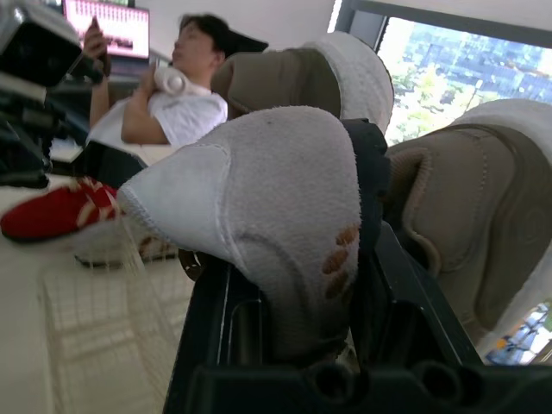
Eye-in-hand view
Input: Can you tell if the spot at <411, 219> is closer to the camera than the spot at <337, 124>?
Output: no
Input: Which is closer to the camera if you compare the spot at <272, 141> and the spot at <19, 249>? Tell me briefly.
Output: The spot at <272, 141> sits closer.
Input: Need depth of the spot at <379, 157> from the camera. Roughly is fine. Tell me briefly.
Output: I'd say 7 cm.
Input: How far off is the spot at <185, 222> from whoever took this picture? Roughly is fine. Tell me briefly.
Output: Its depth is about 6 cm.
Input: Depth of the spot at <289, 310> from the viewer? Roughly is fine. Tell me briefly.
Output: 6 cm or so.
